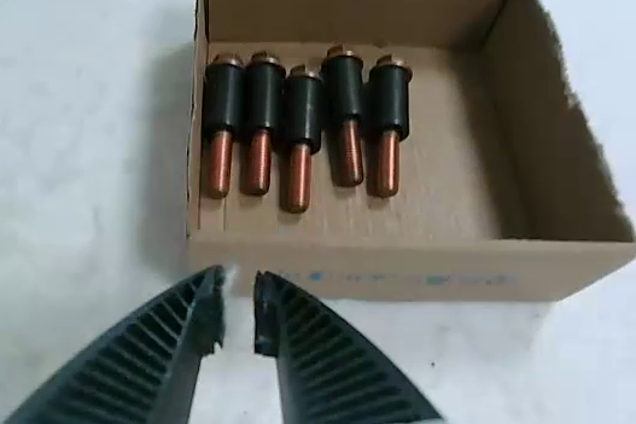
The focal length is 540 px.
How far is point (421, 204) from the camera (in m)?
0.25
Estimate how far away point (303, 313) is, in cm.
11.8
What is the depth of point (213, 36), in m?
0.29
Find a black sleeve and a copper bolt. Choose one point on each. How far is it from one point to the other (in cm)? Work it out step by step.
Black sleeve: at (222, 100), depth ≈ 25.1 cm
Copper bolt: at (216, 164), depth ≈ 24.2 cm
Difference in the image plane ≈ 3.0 cm
Depth difference = 25.1 − 24.2 = 0.9 cm
Straight-line distance = √(difference in the image plane² + depth difference²) = √(3.0² + 0.9²) = 3.1 cm
